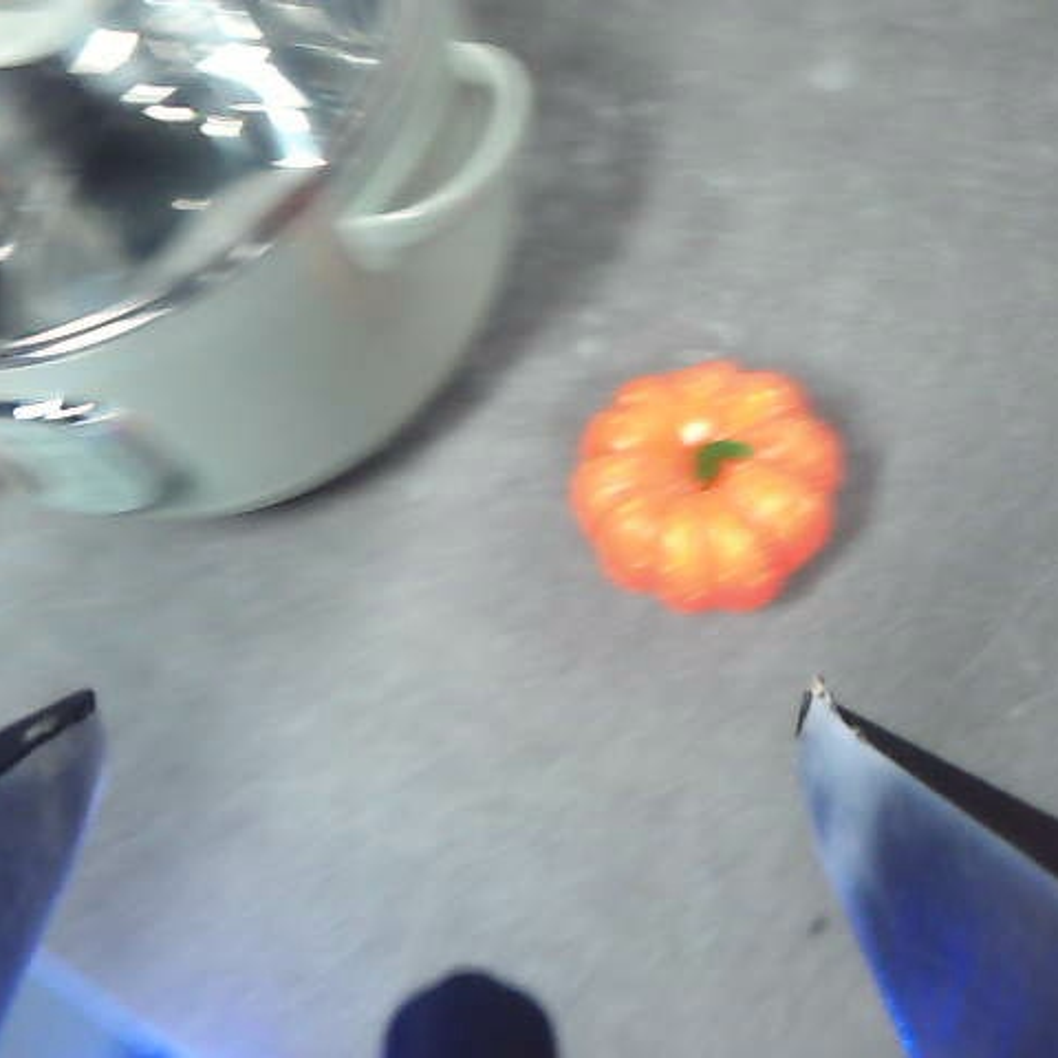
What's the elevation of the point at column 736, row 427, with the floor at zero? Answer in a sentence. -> It's 0.051 metres up.
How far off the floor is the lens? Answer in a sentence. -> The camera is at 0.336 metres.
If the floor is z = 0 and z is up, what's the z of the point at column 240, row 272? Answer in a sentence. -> It's 0.131 metres up.
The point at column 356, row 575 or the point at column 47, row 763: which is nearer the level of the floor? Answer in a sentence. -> It's the point at column 356, row 575.
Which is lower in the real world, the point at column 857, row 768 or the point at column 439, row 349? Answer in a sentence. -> It's the point at column 439, row 349.
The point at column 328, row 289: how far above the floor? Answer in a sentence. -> It's 0.106 metres up.
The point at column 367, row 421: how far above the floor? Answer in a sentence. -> It's 0.041 metres up.
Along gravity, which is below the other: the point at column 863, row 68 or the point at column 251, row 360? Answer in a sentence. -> It's the point at column 863, row 68.
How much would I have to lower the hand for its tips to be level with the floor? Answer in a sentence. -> The tips are 0.209 metres up.
